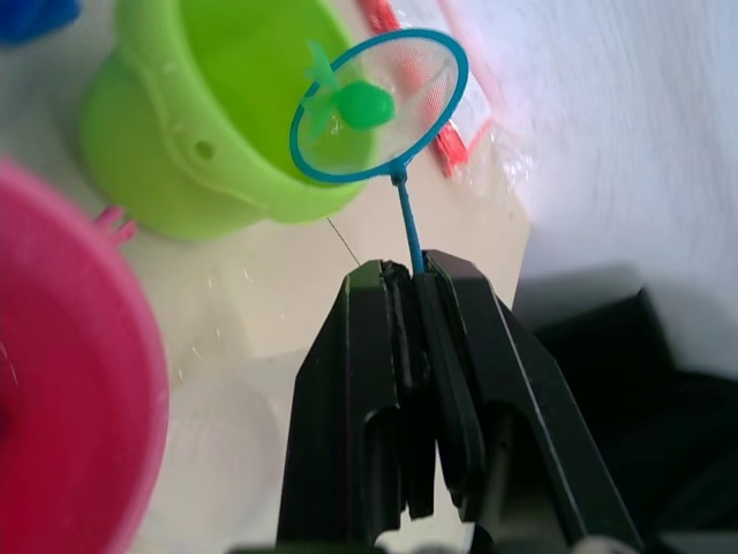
the green fish @ x=364, y=104 distance to camera = 169 mm
camera range to point x=388, y=97 = 168 mm
closer to viewer point x=482, y=341 vs point x=442, y=119 = Point x=482, y=341
distance from camera to point x=644, y=274 = 735 mm
